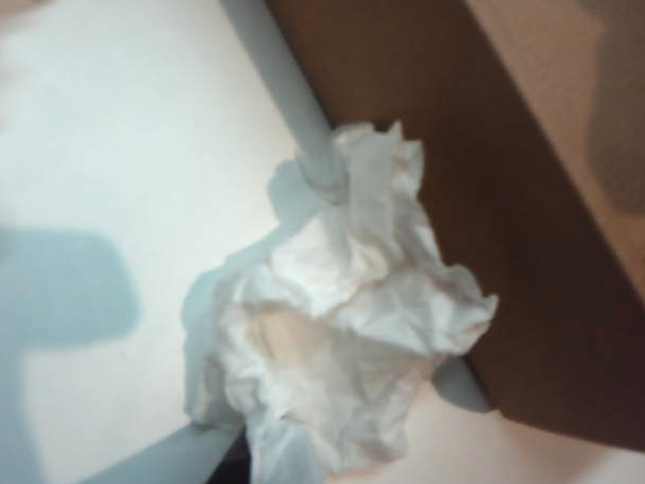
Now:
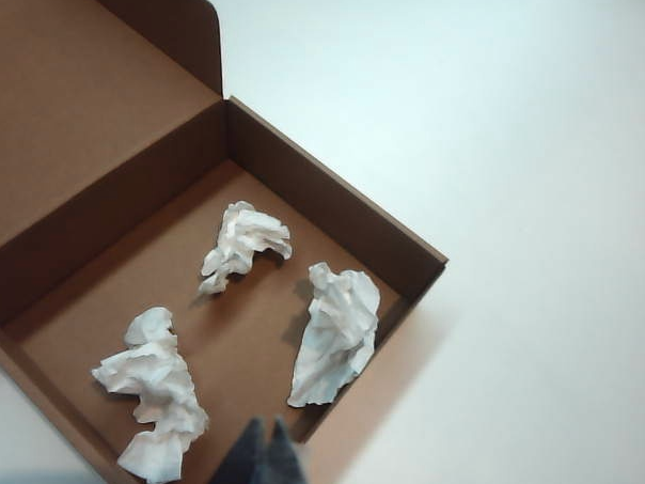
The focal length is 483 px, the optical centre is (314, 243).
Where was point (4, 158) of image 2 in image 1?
out of view
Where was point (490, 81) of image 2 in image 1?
out of view
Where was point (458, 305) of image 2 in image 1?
out of view
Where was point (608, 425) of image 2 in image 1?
out of view
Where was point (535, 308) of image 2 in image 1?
out of view
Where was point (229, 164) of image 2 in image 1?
out of view
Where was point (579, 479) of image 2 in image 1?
out of view
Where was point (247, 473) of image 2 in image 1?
on the gripper
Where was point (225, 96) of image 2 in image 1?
out of view
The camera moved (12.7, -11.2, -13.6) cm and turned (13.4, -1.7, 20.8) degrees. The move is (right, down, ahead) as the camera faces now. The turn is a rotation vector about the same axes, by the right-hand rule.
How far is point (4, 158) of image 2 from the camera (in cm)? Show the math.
In image 1: out of view, so can't triangulate
Depth by eye ~ 28.3 cm
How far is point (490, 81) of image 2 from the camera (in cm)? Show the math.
In image 1: out of view, so can't triangulate
Depth by eye ~ 46.0 cm
